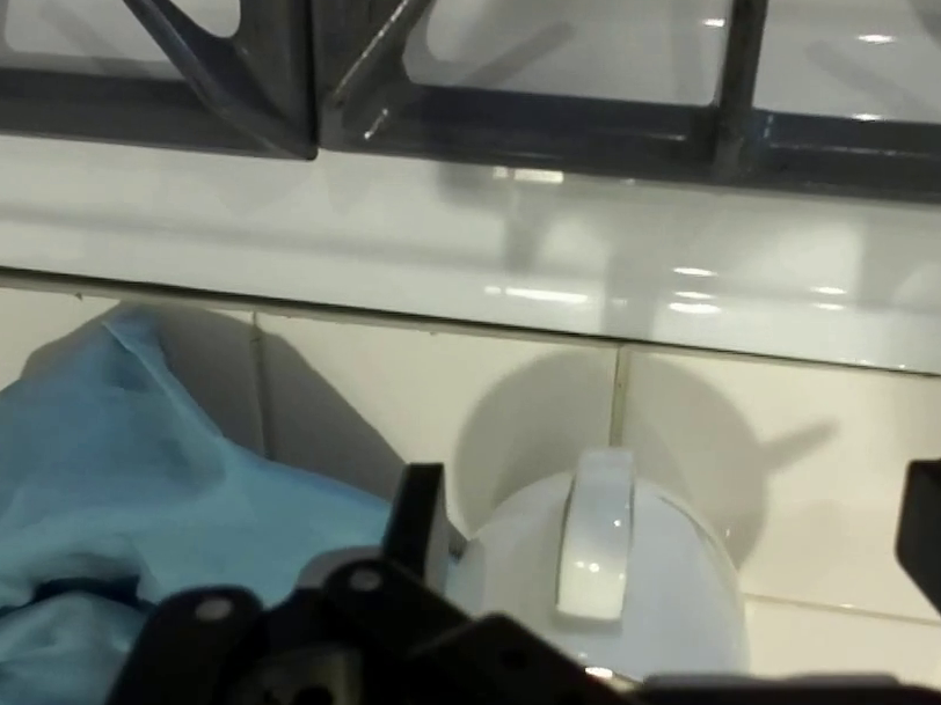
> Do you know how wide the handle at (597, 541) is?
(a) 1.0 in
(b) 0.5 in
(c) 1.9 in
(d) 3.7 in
b
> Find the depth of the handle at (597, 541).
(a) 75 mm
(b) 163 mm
b
